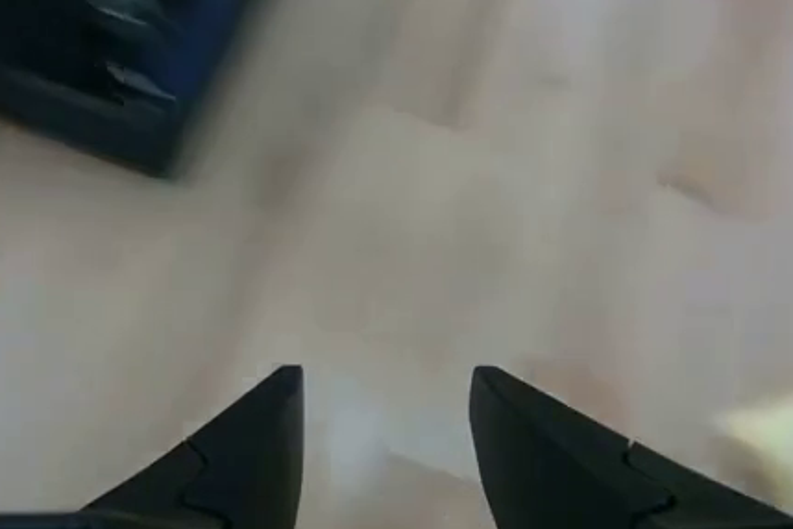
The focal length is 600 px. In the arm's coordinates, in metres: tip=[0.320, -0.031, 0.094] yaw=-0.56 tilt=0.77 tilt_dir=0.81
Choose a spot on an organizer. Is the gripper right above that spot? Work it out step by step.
Organizer: at (74, 41)
Spot straight below the gripper: (305, 464)
Error right in the picture: about -0.094 m
Error up in the picture: about 0.143 m
Picture right, in the arm's axes = (cos(yaw), sin(yaw)) = (cos(-0.56), sin(-0.56)) = (0.847, -0.531)
Picture up, in the arm's axes = (-sin(yaw), cos(yaw)) = (0.531, 0.847)
Move = error right * picture right + error up * picture up = -0.094 * (0.847, -0.531) + 0.143 * (0.531, 0.847) = (-0.004, 0.171) m
Goal = tip + move = (0.320, -0.031) + (-0.004, 0.171) = (0.316, 0.140) m
Length of the move = sqrt((-0.004)^2 + 0.171^2) = 0.171 m
Lined up (within 0.02 m)? 0.171 >= 0.02, so no
